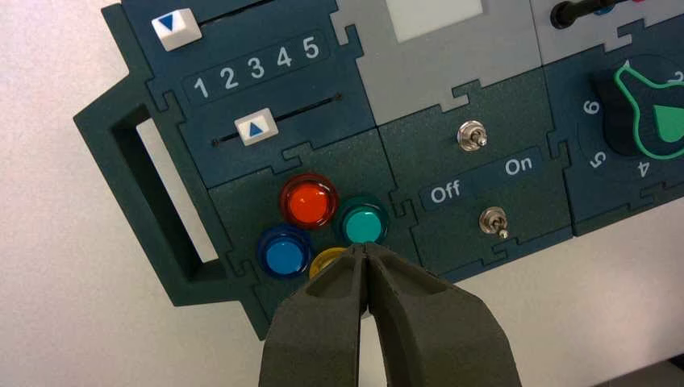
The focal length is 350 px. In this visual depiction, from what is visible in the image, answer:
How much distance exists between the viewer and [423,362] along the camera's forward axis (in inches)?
2.74

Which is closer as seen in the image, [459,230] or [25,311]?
[459,230]

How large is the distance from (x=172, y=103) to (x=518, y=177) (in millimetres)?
197

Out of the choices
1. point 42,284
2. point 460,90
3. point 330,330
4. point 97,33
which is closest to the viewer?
point 330,330

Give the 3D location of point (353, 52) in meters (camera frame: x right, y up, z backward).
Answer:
(0.006, 0.075, -0.182)

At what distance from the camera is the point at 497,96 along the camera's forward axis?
19.4 centimetres

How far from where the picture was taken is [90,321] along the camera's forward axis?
0.292 metres

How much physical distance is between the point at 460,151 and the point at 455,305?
135mm

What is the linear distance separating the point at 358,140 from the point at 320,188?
0.110 feet

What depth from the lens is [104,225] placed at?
0.275 meters

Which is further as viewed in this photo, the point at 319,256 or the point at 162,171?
the point at 162,171

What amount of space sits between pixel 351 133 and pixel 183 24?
0.096 meters

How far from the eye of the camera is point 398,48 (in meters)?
0.184

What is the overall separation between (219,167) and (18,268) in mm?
224

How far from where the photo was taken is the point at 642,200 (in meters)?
0.218

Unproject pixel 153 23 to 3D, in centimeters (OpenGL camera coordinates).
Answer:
(-8.6, 7.9, -15.9)

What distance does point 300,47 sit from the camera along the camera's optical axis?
0.584 feet

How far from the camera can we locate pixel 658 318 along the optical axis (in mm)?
351

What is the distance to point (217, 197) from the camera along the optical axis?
192 mm

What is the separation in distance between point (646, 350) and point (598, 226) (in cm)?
25.0

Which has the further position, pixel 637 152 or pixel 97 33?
pixel 97 33

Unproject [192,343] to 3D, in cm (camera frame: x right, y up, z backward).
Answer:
(-13.1, -13.0, -30.6)

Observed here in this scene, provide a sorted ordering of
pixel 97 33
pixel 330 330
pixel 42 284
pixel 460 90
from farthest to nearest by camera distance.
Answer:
pixel 42 284
pixel 97 33
pixel 460 90
pixel 330 330
